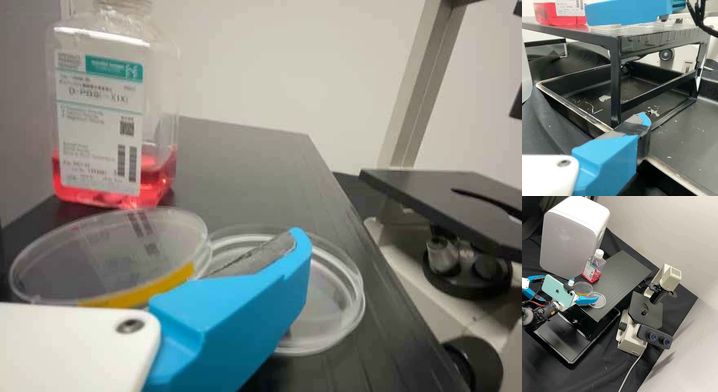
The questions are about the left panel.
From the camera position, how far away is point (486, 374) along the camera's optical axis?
0.272 m

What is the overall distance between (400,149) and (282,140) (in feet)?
0.648

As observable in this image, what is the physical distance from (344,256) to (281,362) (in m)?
0.078

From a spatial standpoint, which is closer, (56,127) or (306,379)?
(306,379)

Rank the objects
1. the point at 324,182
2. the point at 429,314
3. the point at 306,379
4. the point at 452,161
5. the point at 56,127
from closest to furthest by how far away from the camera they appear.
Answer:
the point at 306,379 → the point at 56,127 → the point at 429,314 → the point at 324,182 → the point at 452,161

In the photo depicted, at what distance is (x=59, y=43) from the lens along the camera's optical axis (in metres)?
0.223

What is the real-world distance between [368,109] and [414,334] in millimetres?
912

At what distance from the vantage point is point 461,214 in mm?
295

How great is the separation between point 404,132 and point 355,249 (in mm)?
225

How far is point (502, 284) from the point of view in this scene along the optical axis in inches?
12.85

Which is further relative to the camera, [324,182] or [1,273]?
[324,182]

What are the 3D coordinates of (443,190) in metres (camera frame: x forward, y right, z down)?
(0.354, 0.179, -0.005)

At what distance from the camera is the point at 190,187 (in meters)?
0.326

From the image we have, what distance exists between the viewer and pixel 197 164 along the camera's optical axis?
392 mm

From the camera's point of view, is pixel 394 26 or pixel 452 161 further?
pixel 452 161

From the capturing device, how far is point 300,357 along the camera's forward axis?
0.513 feet

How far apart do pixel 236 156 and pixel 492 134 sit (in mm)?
891

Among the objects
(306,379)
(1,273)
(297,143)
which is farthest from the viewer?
(297,143)

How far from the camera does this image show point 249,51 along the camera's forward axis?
96.8 centimetres

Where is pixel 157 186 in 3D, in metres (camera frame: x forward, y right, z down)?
(0.269, -0.079, -0.006)

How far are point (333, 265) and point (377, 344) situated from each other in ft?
0.167

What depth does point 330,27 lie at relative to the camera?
938 millimetres

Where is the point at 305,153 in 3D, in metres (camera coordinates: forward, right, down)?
(0.512, 0.065, -0.060)
